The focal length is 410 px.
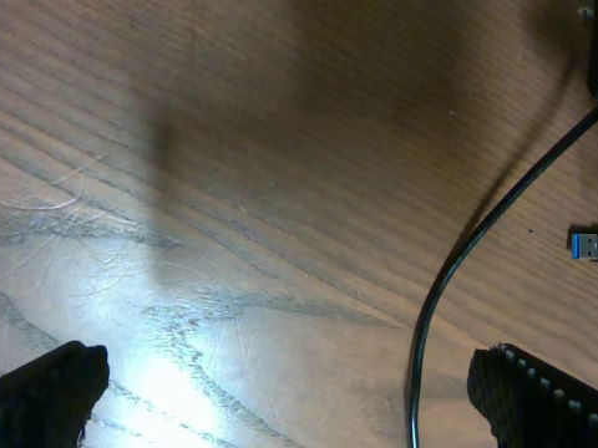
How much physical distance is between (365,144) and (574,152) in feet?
0.343

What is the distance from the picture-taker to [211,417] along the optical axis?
0.180m

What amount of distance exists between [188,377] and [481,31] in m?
0.196

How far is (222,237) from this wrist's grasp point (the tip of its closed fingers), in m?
0.083

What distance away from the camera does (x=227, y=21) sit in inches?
6.06

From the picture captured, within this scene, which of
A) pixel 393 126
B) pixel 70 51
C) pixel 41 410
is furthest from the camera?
pixel 393 126

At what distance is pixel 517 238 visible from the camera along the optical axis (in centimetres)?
19.5

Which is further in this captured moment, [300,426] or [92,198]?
[300,426]

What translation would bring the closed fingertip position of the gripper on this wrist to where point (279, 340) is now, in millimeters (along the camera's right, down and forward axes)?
(-6, 18, 85)

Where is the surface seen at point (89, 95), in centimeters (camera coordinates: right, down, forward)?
(-7.9, -4.8, 14.9)

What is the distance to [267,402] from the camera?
184mm

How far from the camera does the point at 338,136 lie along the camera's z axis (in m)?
0.170

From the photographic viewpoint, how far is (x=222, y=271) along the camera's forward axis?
17.0cm

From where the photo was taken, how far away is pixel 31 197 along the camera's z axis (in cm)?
15.1

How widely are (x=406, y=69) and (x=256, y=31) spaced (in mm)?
64

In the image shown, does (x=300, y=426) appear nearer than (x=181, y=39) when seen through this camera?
No

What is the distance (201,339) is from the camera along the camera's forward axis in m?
0.174

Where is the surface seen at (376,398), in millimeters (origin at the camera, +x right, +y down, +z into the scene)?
(37, 84, 195)

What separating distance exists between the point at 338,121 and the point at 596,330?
0.177 m

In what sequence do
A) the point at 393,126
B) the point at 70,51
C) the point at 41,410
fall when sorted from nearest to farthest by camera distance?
the point at 41,410, the point at 70,51, the point at 393,126

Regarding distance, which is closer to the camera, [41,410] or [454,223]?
[41,410]

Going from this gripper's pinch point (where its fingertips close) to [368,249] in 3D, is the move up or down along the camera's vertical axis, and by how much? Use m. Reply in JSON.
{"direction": "up", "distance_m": 0.023}

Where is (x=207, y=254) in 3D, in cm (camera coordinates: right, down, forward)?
(-3.8, 1.3, 16.8)

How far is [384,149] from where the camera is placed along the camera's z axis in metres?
0.175

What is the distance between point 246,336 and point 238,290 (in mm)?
22

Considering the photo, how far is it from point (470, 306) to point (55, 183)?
0.190 meters

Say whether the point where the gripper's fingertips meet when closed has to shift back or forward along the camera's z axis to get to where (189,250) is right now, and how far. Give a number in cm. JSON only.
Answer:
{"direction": "forward", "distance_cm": 7.1}
